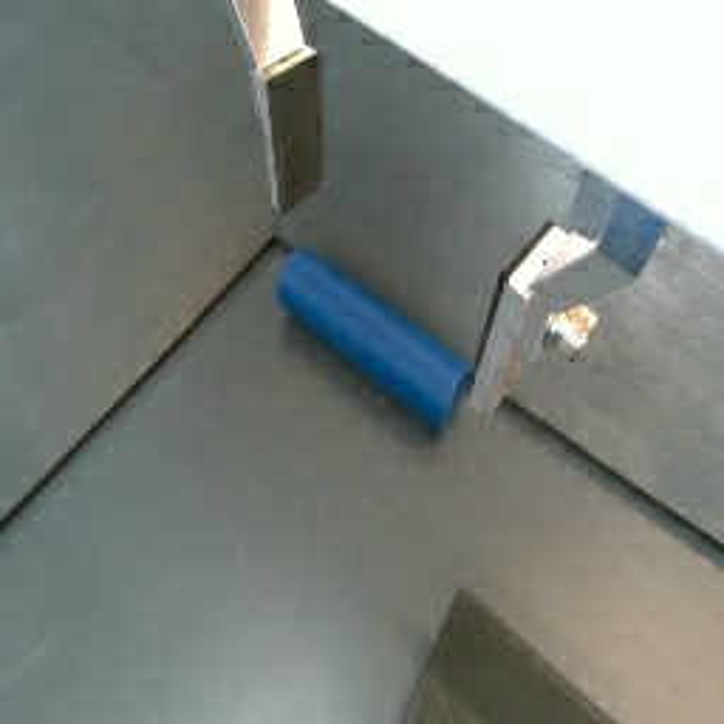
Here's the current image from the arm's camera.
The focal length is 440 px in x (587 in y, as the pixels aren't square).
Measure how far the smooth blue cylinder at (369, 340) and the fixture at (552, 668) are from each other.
0.177 m

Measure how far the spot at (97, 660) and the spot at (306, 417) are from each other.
0.164 m

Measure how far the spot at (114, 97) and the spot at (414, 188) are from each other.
0.226 m

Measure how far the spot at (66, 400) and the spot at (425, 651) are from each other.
0.263 m

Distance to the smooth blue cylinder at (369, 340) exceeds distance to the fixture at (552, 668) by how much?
0.096 m

